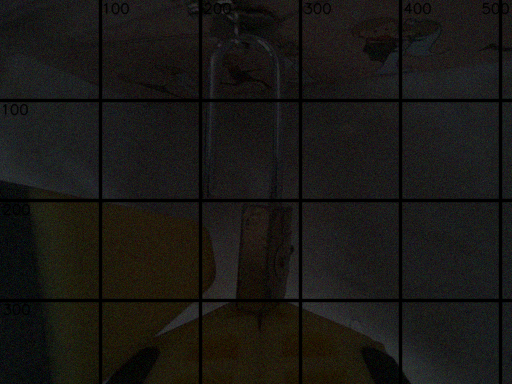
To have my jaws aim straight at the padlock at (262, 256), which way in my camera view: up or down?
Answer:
Seen from the hand camera, aiming at the padlock at (262, 256) calls for a shift up.
